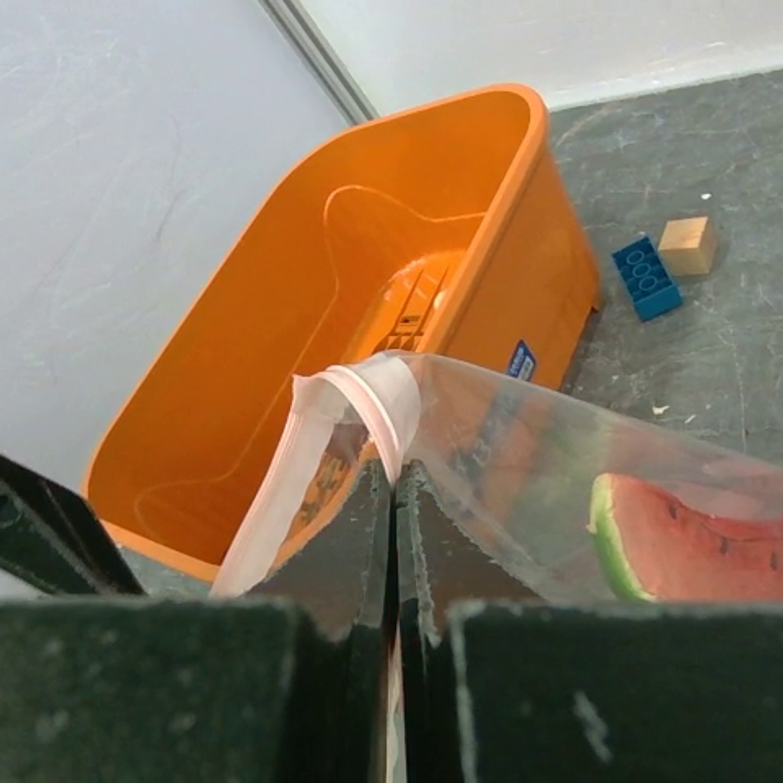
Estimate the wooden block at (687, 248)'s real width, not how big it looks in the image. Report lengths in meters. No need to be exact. around 0.04 meters
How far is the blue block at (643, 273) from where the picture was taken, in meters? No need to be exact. around 0.52 meters
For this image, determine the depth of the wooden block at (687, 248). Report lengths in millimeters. around 491 millimeters
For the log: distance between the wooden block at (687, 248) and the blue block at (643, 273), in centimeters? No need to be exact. around 4 centimeters
